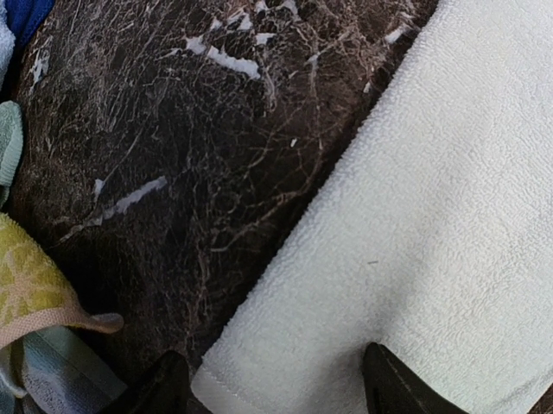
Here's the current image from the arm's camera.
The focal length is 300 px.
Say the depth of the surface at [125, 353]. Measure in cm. It's 12.8 centimeters away.
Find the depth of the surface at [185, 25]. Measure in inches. Roughly 4.3 inches.
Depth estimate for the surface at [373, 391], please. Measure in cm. Approximately 7.6 centimeters.
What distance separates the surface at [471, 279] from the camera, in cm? 7.8 centimeters from the camera.
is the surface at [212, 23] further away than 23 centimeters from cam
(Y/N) N
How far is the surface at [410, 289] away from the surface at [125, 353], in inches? About 5.4 inches.
